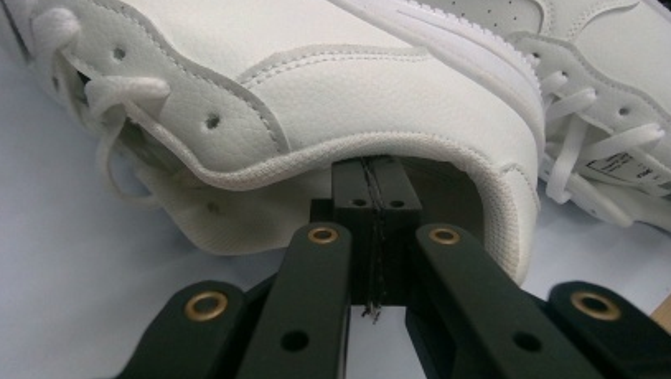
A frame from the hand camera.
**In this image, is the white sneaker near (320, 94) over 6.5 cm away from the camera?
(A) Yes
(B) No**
(A)

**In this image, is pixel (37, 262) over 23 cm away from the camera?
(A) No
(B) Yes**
(A)

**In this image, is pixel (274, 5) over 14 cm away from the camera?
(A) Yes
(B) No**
(B)

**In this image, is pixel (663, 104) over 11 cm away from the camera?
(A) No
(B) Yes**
(B)

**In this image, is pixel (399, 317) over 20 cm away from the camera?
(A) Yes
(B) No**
(B)

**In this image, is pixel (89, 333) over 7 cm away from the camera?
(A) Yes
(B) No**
(A)

